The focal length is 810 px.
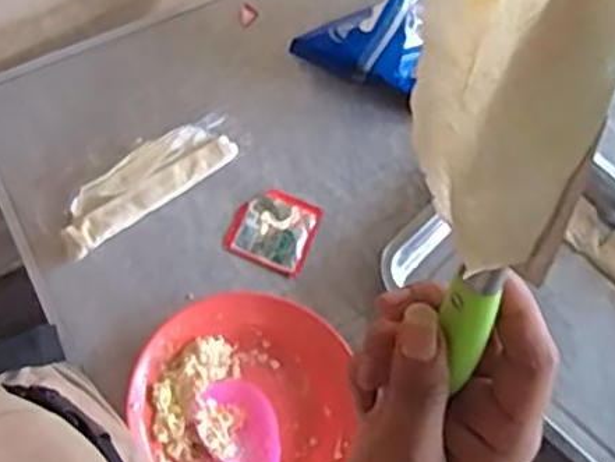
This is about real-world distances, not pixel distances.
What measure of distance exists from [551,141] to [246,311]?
1.776ft

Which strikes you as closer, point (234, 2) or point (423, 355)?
point (423, 355)

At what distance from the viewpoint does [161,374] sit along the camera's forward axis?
724 mm

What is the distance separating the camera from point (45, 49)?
0.84 metres

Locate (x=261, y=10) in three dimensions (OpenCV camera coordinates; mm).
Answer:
(-51, -238, 883)

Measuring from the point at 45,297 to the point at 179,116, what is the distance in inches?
8.87

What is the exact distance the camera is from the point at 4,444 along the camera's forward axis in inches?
14.00

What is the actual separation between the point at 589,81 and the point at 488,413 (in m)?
0.15

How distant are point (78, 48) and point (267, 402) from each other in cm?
41.0

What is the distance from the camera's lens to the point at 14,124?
0.80m

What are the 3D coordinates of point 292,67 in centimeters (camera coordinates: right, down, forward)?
(-1.8, -17.3, 87.0)

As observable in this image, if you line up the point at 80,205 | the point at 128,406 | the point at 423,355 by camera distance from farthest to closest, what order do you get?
the point at 80,205 > the point at 128,406 > the point at 423,355

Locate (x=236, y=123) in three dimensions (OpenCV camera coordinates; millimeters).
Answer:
(-74, -111, 837)

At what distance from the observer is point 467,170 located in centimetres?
26.8

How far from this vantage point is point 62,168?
0.78 meters

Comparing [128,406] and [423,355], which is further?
[128,406]

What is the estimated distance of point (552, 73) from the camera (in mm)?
229

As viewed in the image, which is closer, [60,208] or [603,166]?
[60,208]

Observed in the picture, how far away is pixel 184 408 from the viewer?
2.357 feet

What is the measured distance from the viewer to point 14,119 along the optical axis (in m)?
0.80

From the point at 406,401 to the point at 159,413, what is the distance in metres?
0.43

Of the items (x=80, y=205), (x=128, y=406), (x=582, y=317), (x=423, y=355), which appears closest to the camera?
(x=423, y=355)

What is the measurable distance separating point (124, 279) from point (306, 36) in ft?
1.04
